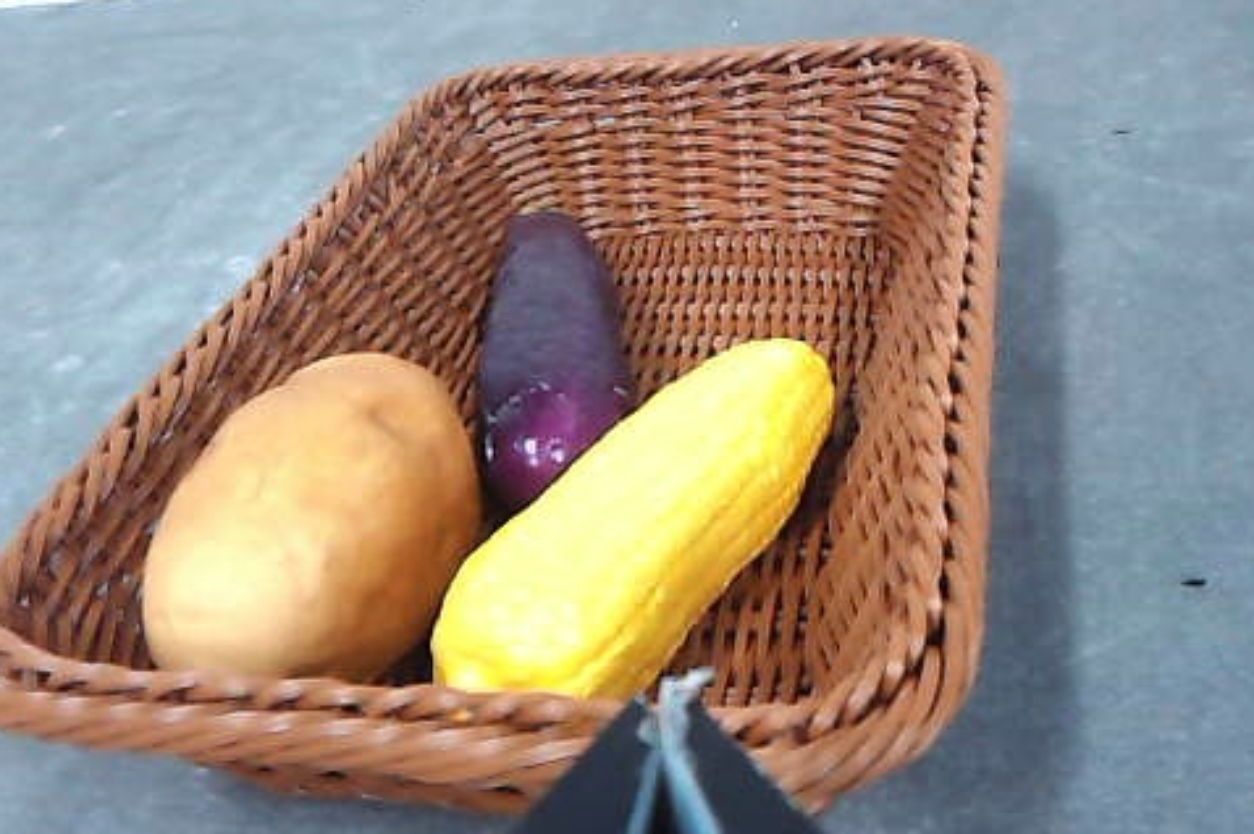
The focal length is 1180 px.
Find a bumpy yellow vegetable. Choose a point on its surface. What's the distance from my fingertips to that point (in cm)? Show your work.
Where the fingertips would meet: pixel (675, 722), depth ≈ 13.4 cm
Bumpy yellow vegetable: pixel (583, 596), depth ≈ 22.5 cm
Ahead = object depth - fingertip depth = 22.5 - 13.4 = 9.1 cm
Right of the fingertips ≈ -1.8 cm
Down from the fingertips ≈ -0.6 cm
Total distance = √(ahead² + right² + down²) = √(9.1² + (-1.8)² + (-0.6)²) = 9.3 cm
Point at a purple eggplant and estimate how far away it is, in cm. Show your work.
Pixel: (554, 365)
Opposite edges: (482, 362), (623, 356)
Span in the image = √((623 - 482)² + (362 - 356)²) = 141 px
Physical span ≈ 3.6 cm
Distance = focal length × physical span / span in the image = 1180 × 3.6 / 141 = 30.1 cm
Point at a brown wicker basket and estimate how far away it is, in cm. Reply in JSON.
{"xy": [793, 190], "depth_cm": 39.9}
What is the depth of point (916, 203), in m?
0.358
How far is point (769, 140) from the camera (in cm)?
39.4
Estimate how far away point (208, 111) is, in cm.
59.5
